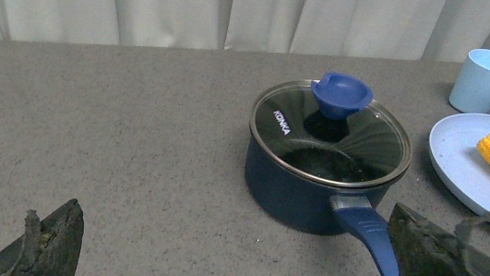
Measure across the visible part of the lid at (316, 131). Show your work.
Real size ≈ 16.6 cm
Opposite edges: (251, 111), (409, 161)
Apparent size = sqrt((409 - 251)^2 + (161 - 111)^2) = 166 px
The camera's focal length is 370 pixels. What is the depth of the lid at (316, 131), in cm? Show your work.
Depth = focal length * real size / apparent size = 370 * 16.6 / 166 = 37.0 cm
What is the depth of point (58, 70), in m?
0.612
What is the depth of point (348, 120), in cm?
40.0
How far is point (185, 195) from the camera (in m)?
0.424
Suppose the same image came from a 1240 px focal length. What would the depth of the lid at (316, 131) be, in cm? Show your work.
Depth = focal length * real size / apparent size = 1240 * 16.6 / 166 = 124.0 cm
